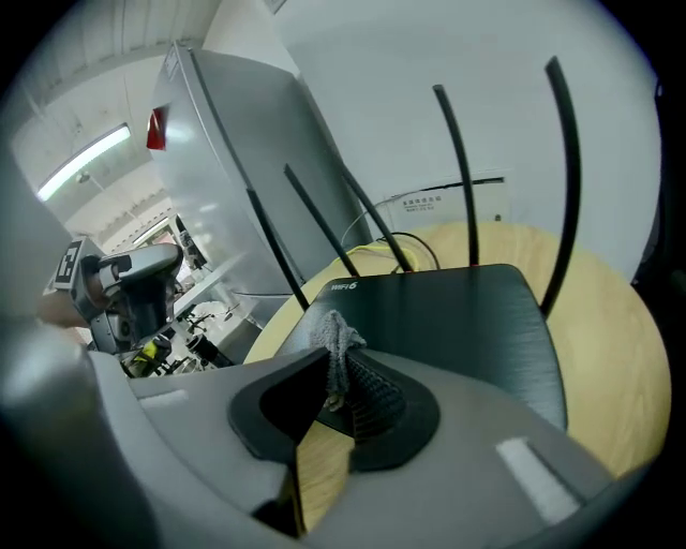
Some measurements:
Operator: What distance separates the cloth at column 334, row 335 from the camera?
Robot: The cloth at column 334, row 335 sits about 10.6 cm away.
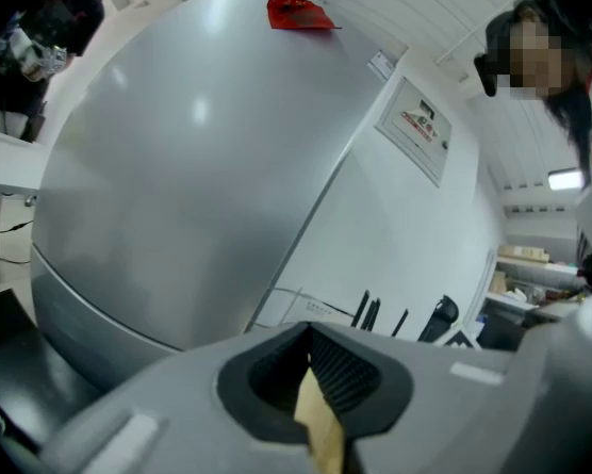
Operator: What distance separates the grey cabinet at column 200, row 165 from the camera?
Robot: The grey cabinet at column 200, row 165 sits about 19.1 cm away.
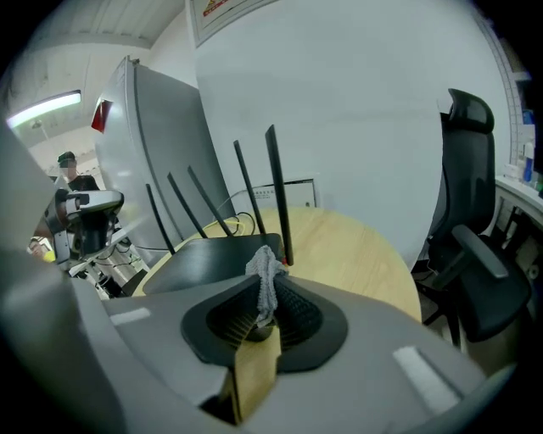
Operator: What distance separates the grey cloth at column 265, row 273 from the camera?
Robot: The grey cloth at column 265, row 273 sits about 10.2 cm away.
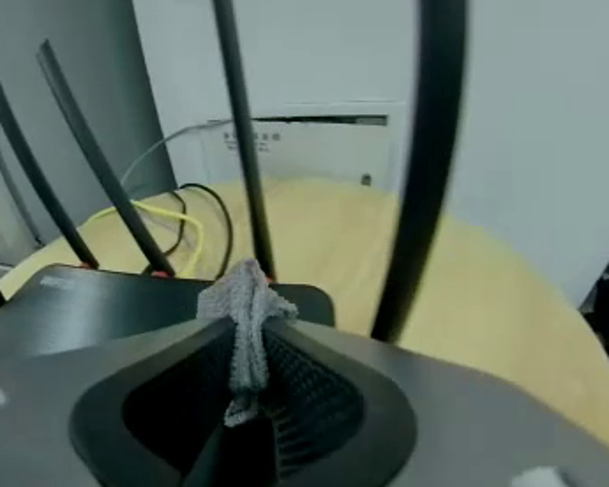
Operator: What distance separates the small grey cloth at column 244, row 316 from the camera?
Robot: The small grey cloth at column 244, row 316 sits about 10.8 cm away.
